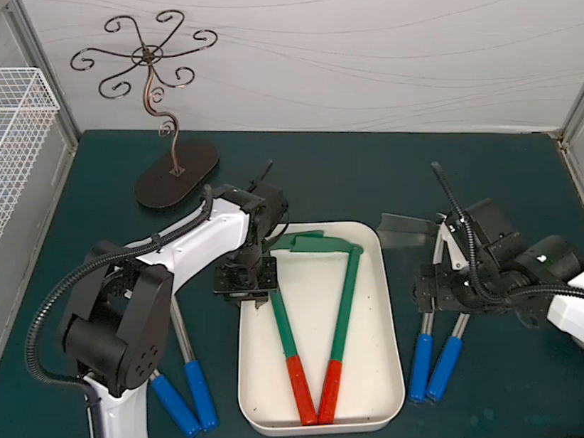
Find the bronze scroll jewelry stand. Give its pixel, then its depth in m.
(148, 62), 0.928 m
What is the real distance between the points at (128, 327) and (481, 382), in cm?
63.7
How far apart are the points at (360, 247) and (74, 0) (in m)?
0.726
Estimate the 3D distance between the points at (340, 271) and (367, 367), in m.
0.186
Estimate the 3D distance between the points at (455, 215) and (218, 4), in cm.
63.9
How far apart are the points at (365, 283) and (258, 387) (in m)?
0.273
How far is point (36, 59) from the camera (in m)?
1.062
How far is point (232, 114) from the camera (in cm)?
123.9
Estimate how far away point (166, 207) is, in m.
1.095
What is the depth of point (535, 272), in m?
0.544
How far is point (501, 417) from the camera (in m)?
0.840
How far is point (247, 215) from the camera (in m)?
0.678
